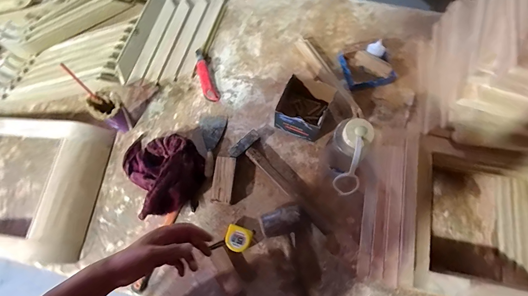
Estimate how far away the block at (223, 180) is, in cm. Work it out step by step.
Edge pixels: (226, 156), (220, 202)
True size parallel to the image plane ≈ 13.1 cm
Size in the image = √((226 - 220)² + (202 - 156)²) = 46 px
Focal length ≈ 290 px
Depth = focal length · true size / size in the image = 290 · 13.1 / 46 = 82.6 cm
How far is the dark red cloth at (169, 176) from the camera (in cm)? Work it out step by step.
Edge pixels: (142, 135), (142, 220)
True size parallel to the image plane ≈ 23.2 cm
Size in the image = 220 - 135 = 85 px
Depth = focal length · true size / size in the image = 290 · 23.2 / 85 = 79.2 cm
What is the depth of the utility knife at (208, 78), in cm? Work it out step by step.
Edge pixels: (196, 50), (215, 102)
True size parallel to the image plane ≈ 17.7 cm
Size in the image = √((215 - 196)² + (102 - 50)²) = 55 px
Depth = focal length · true size / size in the image = 290 · 17.7 / 55 = 93.3 cm
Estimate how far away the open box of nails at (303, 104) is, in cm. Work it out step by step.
Edge pixels: (279, 99), (335, 124)
True size parallel to the image plane ≈ 17.9 cm
Size in the image = √((335 - 279)² + (124 - 99)²) = 61 px
Depth = focal length · true size / size in the image = 290 · 17.9 / 61 = 85.1 cm
